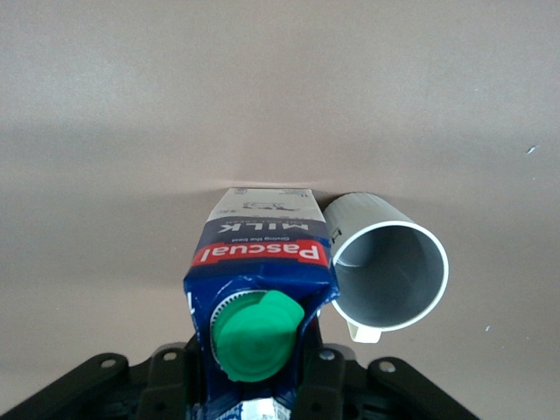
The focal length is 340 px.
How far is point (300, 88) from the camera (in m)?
0.281
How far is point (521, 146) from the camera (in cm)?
29.7
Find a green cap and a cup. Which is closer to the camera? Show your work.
Green cap: pixel (255, 328), depth ~ 11.5 cm
Cup: pixel (391, 264), depth ~ 30.0 cm
Compare the depths: 11.5 < 30.0
Closer to the camera: green cap
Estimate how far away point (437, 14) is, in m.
0.266
